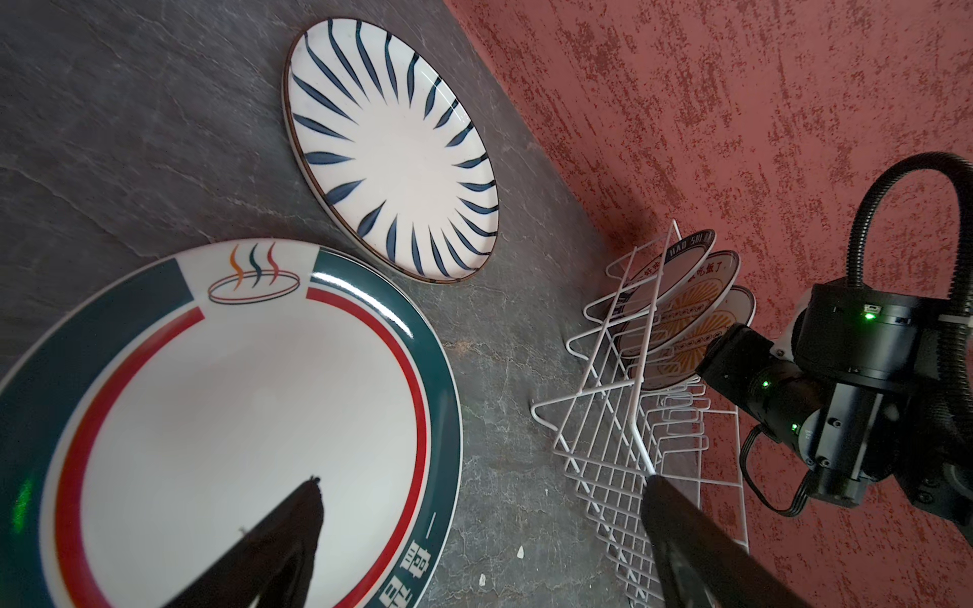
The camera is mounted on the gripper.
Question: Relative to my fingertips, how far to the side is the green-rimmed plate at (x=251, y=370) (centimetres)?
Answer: 10.8 cm left.

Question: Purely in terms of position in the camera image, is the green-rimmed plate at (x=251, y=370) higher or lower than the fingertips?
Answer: Higher.

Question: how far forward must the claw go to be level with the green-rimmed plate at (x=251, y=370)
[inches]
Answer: 2.8 in.

